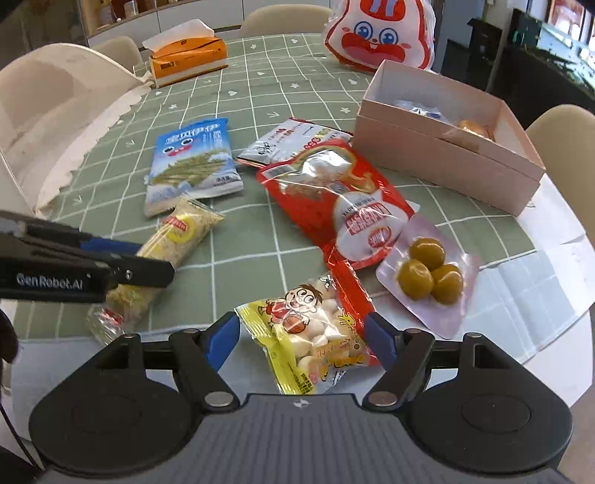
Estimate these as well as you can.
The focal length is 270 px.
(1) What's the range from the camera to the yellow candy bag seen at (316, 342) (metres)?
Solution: Depth: 0.131 metres.
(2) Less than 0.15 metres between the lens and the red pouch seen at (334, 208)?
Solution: no
